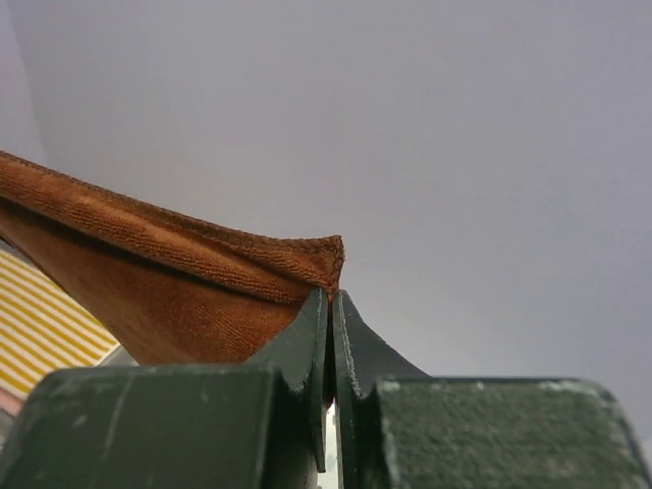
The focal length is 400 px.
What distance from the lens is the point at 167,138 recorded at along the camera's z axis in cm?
66.5

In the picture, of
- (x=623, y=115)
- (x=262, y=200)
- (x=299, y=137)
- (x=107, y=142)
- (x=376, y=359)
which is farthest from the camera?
(x=107, y=142)

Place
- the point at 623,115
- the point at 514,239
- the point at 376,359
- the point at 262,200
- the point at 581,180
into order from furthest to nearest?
the point at 262,200, the point at 514,239, the point at 581,180, the point at 623,115, the point at 376,359

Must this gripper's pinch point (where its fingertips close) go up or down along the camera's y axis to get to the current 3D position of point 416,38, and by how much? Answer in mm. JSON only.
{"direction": "up", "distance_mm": 262}

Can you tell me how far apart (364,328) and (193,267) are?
8.8cm

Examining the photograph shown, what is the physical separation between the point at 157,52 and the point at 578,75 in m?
0.558

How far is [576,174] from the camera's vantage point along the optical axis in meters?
0.468

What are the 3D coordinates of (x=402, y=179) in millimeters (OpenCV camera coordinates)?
(94, -97, 550)

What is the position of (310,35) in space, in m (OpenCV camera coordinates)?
(-0.030, -0.269, 0.498)

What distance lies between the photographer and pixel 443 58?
1.500 ft

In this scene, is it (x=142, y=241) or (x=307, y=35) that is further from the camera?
(x=307, y=35)

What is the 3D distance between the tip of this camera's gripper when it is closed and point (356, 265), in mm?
509

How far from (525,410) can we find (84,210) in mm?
183

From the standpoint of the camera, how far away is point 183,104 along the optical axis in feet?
2.031

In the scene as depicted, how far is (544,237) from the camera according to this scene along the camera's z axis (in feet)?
1.703

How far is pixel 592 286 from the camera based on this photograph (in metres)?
0.529

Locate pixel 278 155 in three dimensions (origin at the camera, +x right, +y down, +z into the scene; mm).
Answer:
(-83, -143, 603)

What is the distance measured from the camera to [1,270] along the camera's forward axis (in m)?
0.758

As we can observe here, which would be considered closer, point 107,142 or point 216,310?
point 216,310

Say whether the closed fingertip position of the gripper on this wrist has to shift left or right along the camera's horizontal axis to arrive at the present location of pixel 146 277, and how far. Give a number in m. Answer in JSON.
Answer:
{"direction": "left", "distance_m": 0.081}

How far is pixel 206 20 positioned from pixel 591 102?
488 millimetres

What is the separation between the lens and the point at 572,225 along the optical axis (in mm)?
499

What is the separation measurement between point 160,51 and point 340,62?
28.4 centimetres

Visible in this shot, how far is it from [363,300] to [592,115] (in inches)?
16.44

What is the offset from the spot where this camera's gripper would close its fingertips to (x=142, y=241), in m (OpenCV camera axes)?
(-0.077, -0.021, 0.013)

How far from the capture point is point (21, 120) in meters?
0.743

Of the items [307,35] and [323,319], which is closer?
[323,319]
